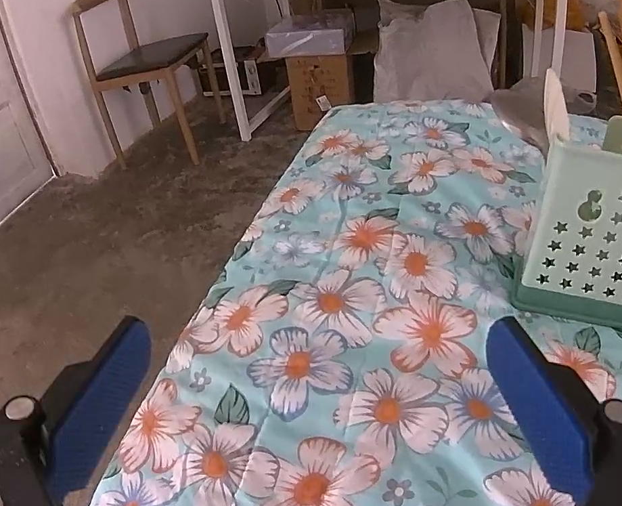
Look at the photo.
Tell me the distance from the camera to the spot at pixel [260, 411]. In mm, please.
247 millimetres.
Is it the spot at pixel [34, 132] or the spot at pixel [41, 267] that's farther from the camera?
The spot at pixel [34, 132].
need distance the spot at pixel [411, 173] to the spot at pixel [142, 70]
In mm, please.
1192 millimetres.
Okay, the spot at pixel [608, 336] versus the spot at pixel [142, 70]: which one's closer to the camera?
The spot at pixel [608, 336].
